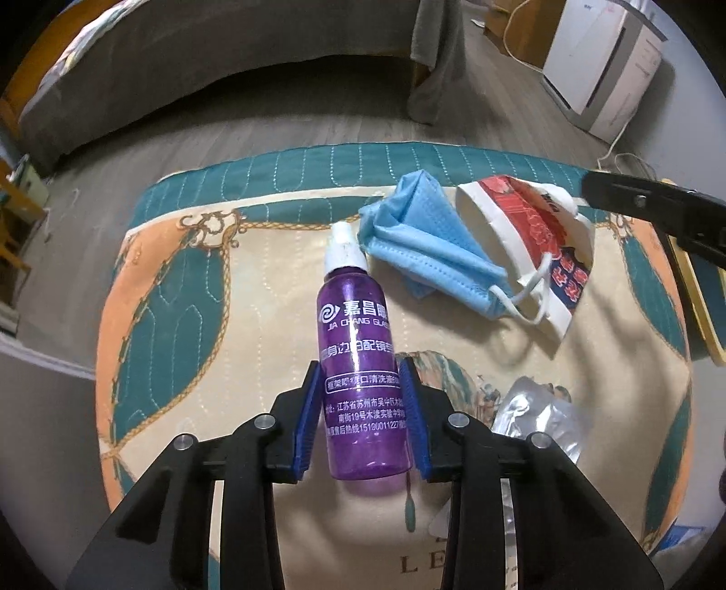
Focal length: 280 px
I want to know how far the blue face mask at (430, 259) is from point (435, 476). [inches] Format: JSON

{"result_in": 3.7}

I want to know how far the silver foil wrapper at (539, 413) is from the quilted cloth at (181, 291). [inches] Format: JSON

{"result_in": 8.6}

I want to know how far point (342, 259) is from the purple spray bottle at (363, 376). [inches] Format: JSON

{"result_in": 2.2}

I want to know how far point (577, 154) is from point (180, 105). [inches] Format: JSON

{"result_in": 50.2}

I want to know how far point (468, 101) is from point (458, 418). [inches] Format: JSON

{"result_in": 33.1}

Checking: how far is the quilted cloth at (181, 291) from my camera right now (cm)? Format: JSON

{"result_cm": 14.7}

